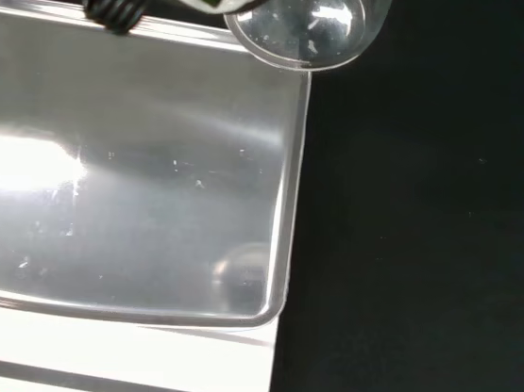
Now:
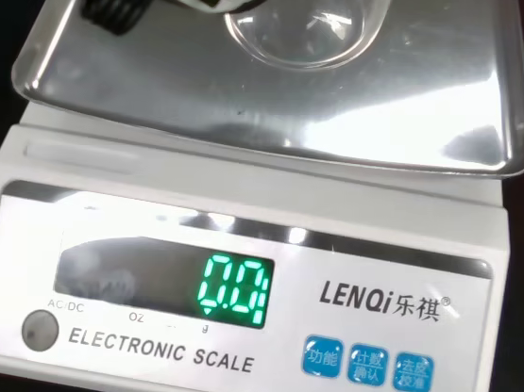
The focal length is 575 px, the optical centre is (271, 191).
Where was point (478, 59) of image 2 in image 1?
[260, 203]
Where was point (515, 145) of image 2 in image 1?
[273, 291]
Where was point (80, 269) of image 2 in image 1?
out of view
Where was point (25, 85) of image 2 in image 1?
out of view
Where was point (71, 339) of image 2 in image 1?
out of view
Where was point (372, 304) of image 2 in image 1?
out of view
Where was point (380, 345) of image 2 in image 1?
out of view
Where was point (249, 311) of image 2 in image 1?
out of view
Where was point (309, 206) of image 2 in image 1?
[87, 350]
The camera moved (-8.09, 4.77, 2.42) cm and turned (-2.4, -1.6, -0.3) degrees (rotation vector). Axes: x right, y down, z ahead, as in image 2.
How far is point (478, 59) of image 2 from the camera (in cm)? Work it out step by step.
Match in image 1: (260, 203)
Lens distortion: small
Without the rotation = (260, 203) rotated by (2.4, 1.6, 0.3) degrees = (276, 179)
Disparity in x = 276 - 478 = -202 px
Pixels from centre = 276 - 271 = 5 px
Depth = (focal length * move right - pixels from centre * move ahead) / disparity = (575 * (-8.09) - 5 * 2.42) / (-202) = (-4651.75 - 12.1) / (-202) = -4663.85 / (-202) = 23.1 cm
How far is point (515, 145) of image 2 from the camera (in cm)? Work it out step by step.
Match in image 1: (273, 291)
Lens distortion: small
Without the rotation = (273, 291) rotated by (2.4, 1.6, 0.3) degrees = (289, 266)
Disparity in x = 289 - 515 = -226 px
Pixels from centre = 289 - 271 = 18 px
Depth = (focal length * move right - pixels from centre * move ahead) / disparity = (575 * (-8.09) - 18 * 2.42) / (-226) = (-4651.75 - 43.56) / (-226) = -4695.31 / (-226) = 20.8 cm
